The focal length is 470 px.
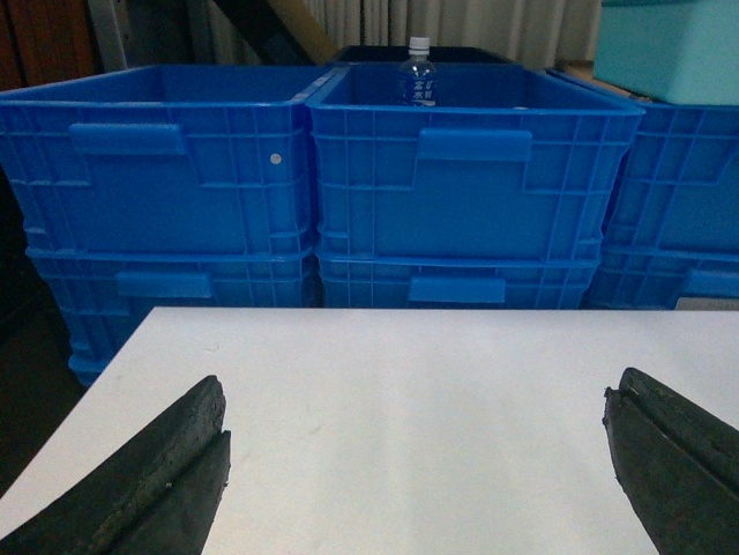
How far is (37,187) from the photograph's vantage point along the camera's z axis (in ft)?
1.528

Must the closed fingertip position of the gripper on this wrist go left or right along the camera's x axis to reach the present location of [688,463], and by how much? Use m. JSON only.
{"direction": "right", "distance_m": 0.041}

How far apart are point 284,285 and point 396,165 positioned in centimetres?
18.0

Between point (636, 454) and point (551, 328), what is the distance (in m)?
0.419

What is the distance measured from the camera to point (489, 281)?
506 millimetres

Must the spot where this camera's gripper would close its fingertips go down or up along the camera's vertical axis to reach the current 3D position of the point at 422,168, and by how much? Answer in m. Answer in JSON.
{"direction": "up", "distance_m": 0.139}

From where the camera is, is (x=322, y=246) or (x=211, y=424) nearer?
(x=211, y=424)

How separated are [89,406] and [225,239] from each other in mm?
199

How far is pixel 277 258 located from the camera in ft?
1.633

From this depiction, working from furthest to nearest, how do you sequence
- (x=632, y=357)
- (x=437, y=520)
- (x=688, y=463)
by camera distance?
(x=632, y=357), (x=437, y=520), (x=688, y=463)

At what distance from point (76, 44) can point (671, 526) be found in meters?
1.069

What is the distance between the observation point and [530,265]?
0.502 metres

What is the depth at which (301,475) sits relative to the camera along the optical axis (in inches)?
13.02

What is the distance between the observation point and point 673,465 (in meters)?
0.078

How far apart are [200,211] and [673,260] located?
0.525 m

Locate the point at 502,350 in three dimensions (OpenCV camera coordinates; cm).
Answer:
(11.9, 6.1, 45.6)

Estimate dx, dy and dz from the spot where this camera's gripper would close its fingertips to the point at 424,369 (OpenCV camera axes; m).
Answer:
(0.032, 0.053, 0.333)

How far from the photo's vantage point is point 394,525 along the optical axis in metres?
0.299

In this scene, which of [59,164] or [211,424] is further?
[59,164]

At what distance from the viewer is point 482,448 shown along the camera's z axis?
0.355 m

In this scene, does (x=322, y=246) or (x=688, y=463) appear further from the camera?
(x=322, y=246)

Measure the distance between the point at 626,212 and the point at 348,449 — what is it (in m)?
0.400

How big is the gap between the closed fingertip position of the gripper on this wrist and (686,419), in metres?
0.049

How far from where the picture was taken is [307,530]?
29.5cm

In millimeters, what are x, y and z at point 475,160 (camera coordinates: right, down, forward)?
(90, -122, 447)

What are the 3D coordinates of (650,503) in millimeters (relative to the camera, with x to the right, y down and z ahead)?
(50, 40, 87)

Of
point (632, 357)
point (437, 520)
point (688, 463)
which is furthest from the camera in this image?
point (632, 357)
